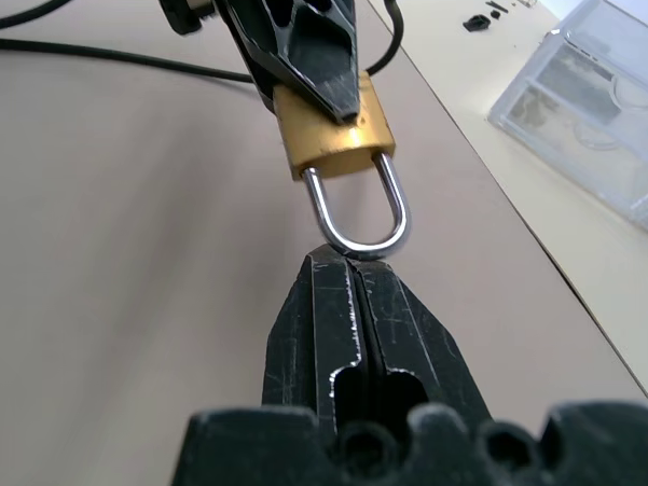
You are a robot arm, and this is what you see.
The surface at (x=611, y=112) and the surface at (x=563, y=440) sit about 14.3 in from each other.
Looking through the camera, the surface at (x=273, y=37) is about 3.8 in away.
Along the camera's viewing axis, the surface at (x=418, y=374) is 2.4 in out.
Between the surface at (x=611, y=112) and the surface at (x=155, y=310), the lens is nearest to the surface at (x=155, y=310).
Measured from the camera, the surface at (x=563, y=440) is 1.8 in away.
